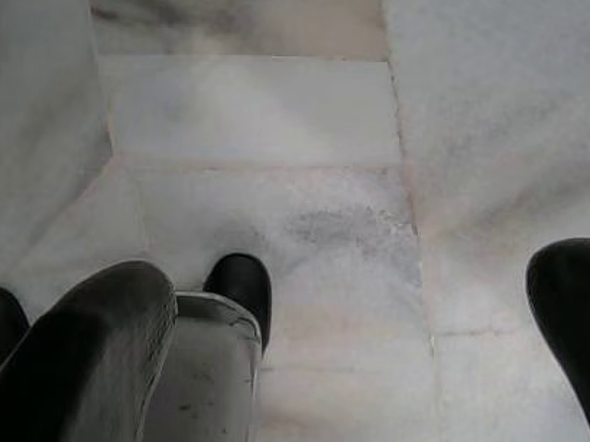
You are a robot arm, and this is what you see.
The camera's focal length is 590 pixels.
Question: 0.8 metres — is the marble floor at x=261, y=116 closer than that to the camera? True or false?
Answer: true

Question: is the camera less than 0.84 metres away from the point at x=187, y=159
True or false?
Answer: true

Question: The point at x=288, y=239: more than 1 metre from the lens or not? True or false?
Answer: false

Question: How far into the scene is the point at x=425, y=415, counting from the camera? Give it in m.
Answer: around 0.632 metres

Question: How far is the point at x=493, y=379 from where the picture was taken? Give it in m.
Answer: around 0.638 metres

